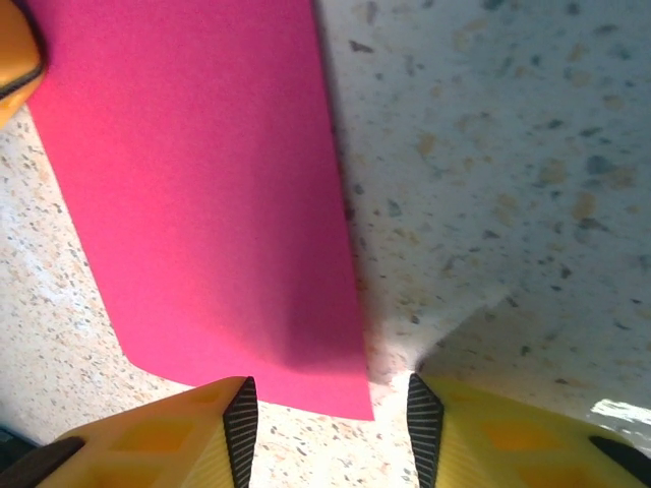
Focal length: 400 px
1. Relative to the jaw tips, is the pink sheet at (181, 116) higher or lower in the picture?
Higher.
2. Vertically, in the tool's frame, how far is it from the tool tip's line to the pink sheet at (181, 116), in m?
Up by 0.059 meters.
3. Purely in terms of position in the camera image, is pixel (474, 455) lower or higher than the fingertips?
Lower.
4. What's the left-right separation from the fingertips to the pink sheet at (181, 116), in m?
Left by 0.034 meters.
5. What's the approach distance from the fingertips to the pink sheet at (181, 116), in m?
0.026 meters.
